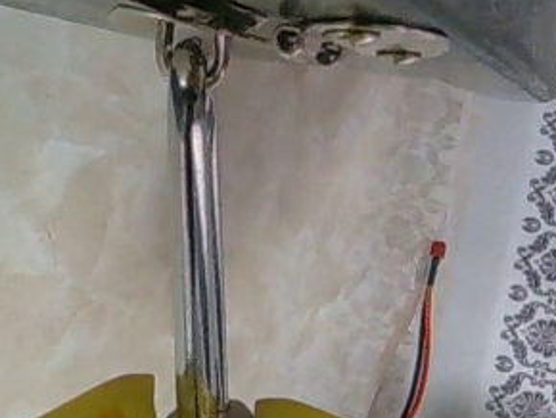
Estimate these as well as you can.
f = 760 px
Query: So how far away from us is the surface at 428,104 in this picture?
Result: approx. 43.9 cm
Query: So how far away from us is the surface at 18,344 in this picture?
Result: approx. 15.3 cm
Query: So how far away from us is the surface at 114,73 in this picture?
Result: approx. 16.4 cm
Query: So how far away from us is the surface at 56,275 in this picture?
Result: approx. 16.0 cm
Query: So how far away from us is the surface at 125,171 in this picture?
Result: approx. 17.6 cm
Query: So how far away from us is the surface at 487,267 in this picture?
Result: approx. 67.5 cm
